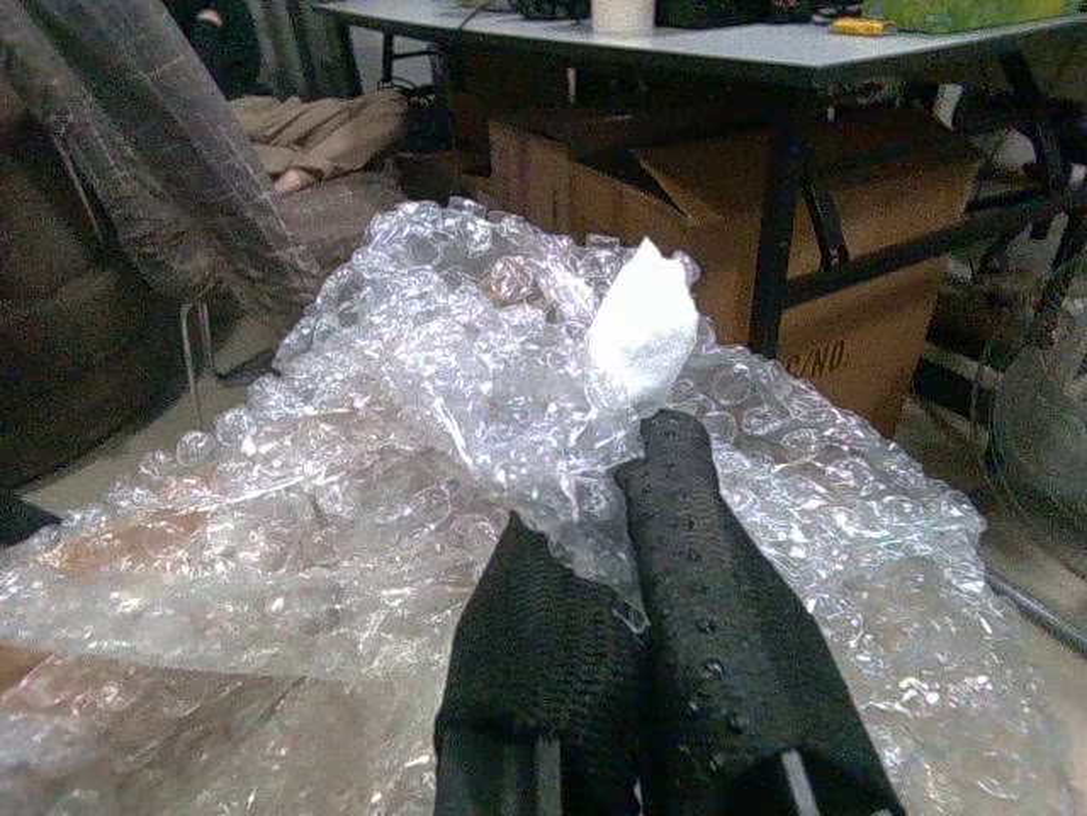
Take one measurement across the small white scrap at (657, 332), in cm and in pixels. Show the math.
Real size ≈ 1.3 cm
Edge pixels: (600, 304), (690, 349)
Size in pixels = √((690 − 600)² + (349 − 304)²) = 101 px
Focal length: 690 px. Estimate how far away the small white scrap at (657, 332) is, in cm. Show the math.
Distance = focal length × real size / size in pixels = 690 × 1.3 / 101 = 8.9 cm
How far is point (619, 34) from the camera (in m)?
0.86
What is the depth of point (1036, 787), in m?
0.08
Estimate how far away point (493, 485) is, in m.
0.07
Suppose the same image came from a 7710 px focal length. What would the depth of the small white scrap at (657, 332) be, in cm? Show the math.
Distance = focal length × real size / size in pixels = 7710 × 1.3 / 101 = 99.2 cm
